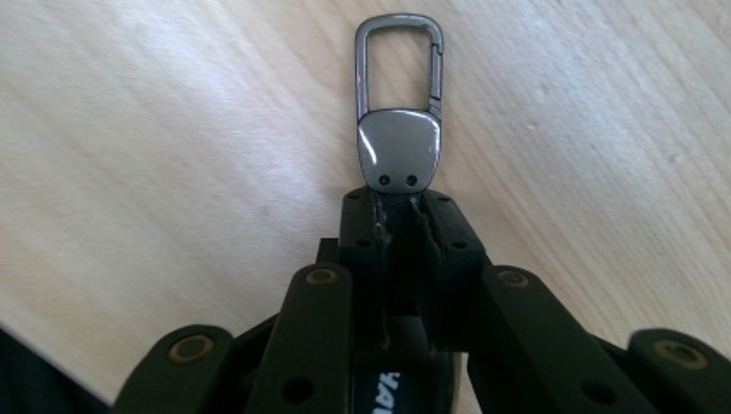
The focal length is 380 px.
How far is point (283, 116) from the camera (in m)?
0.100
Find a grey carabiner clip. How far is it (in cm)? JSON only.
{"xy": [399, 131], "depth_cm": 8.0}
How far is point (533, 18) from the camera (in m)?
0.091
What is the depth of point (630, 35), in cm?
9.1
